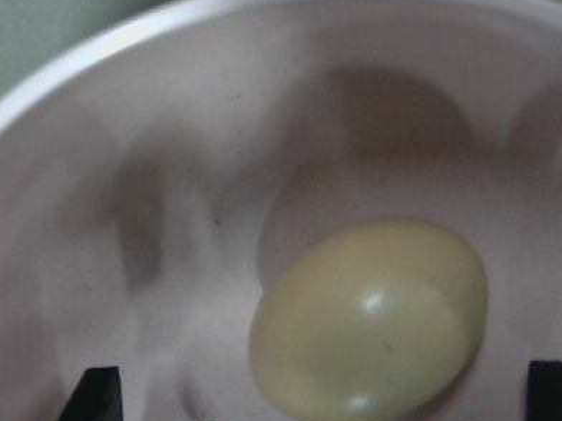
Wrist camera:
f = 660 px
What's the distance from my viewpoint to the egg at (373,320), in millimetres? 141 mm
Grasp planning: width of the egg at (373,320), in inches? 2 in
